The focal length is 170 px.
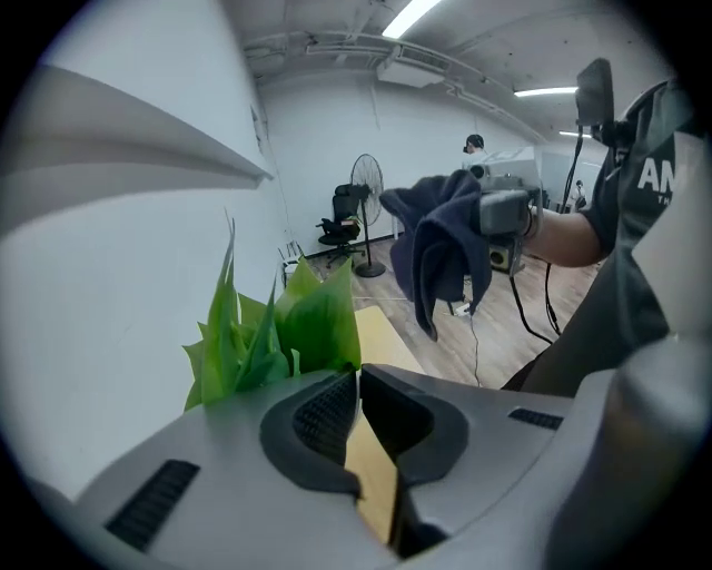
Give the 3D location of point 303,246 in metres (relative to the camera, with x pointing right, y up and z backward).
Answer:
(-0.937, 0.643, -2.804)

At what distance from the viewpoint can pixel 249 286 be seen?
0.93 metres

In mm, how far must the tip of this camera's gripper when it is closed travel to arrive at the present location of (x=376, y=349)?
381

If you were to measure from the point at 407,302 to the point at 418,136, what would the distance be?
2.99m

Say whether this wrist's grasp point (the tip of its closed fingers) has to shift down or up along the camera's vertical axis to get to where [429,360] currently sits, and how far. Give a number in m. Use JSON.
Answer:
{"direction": "down", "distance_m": 0.505}

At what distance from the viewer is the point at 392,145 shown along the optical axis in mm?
2355

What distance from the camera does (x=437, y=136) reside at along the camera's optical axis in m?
2.39

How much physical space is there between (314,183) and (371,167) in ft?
3.79

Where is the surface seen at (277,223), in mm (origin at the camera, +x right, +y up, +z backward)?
(-1120, 852, -2162)

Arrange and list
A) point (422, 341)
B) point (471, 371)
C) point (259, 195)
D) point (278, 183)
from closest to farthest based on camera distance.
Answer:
1. point (471, 371)
2. point (422, 341)
3. point (259, 195)
4. point (278, 183)

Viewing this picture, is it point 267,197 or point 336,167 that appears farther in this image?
point 336,167

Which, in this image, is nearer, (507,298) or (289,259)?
(507,298)

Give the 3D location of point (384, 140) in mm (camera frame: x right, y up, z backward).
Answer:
(458, 2394, -2291)

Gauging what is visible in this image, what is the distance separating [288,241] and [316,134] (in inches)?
68.22

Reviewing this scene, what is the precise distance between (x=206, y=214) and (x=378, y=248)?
2.62 meters

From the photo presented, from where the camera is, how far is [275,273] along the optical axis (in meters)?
1.60

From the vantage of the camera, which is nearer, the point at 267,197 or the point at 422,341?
the point at 422,341

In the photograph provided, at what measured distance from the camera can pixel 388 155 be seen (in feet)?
7.97

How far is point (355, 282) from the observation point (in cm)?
212.9

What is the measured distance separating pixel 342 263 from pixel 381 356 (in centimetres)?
227.1

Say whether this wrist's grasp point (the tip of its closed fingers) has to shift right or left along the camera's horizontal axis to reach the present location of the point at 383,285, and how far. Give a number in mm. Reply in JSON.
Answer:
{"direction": "right", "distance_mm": 306}

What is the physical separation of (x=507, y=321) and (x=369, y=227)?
8.609 feet

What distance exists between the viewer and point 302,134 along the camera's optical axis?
1946 millimetres

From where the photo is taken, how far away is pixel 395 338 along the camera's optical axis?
481mm

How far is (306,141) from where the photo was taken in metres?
2.03

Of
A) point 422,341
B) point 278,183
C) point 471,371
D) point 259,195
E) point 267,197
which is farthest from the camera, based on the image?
point 278,183

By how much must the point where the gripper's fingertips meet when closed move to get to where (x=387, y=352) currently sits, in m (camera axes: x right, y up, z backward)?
(0.079, -0.141, -0.339)
